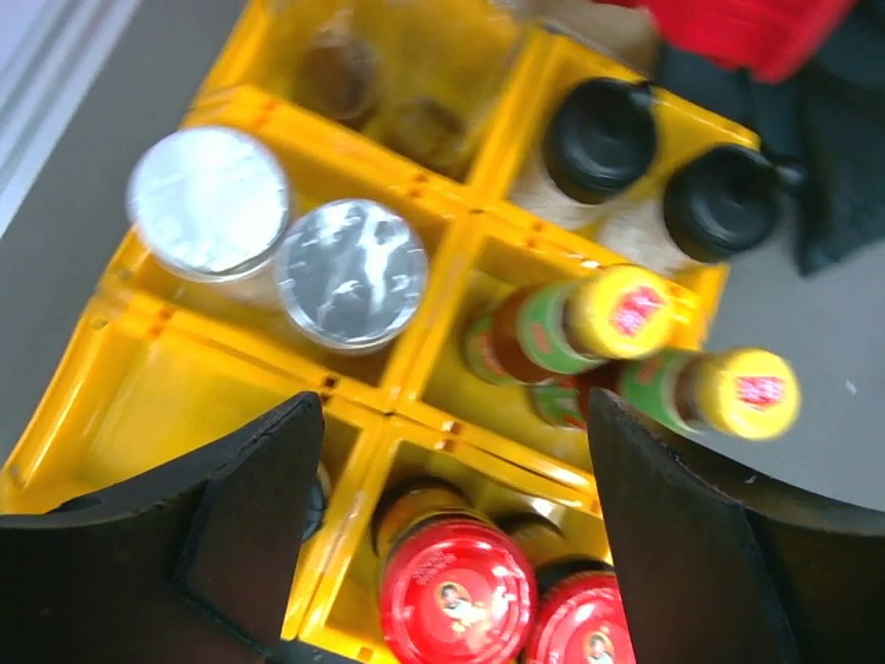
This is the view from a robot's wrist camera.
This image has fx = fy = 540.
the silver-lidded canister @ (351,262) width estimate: 2.2 in
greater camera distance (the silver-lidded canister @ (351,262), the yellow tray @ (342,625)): The yellow tray
